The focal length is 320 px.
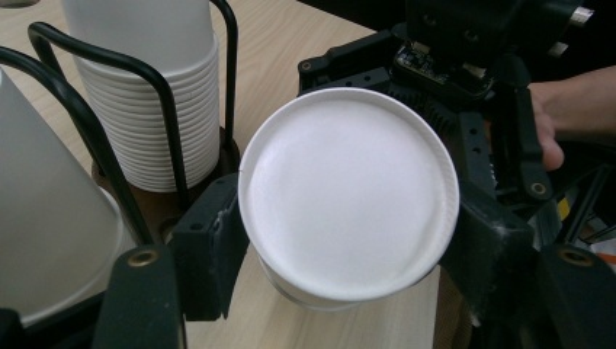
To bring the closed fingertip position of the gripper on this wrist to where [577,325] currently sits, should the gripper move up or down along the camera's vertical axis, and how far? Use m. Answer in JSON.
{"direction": "down", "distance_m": 0.016}

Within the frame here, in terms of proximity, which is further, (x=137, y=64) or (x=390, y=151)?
(x=137, y=64)

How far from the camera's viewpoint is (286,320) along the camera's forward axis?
7.96 inches

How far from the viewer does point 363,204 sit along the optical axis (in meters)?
0.08

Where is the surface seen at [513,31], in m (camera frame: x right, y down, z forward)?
(0.085, -0.059, 0.129)

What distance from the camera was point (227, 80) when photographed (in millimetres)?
215

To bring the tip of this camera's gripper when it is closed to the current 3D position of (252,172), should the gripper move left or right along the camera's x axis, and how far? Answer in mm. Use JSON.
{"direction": "left", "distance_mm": 24}

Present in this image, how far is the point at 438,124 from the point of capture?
0.510 feet

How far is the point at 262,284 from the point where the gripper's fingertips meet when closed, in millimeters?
127

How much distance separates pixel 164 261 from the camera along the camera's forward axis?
6.5cm

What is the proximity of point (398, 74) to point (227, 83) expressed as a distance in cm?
11.7

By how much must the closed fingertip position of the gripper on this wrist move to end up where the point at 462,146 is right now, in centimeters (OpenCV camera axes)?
(5.9, -2.0, 2.5)

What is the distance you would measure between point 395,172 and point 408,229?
15mm

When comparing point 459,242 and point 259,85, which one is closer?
point 459,242

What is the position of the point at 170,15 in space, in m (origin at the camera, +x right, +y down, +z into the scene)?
(-0.063, -0.072, 0.142)

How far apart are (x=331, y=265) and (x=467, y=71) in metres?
0.12

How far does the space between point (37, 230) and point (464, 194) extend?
143 mm

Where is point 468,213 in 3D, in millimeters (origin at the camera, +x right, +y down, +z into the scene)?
(40, 10, 78)

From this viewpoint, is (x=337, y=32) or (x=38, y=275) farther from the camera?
(x=337, y=32)

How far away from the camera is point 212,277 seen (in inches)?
2.85

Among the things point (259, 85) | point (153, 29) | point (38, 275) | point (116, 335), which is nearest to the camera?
point (116, 335)

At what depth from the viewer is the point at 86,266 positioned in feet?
0.46

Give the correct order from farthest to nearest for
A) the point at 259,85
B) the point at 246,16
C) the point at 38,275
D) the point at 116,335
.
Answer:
1. the point at 246,16
2. the point at 259,85
3. the point at 38,275
4. the point at 116,335

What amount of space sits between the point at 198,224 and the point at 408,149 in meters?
0.06

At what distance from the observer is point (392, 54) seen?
0.567 ft

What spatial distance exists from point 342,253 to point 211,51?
14.6 cm

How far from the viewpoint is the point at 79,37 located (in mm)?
144
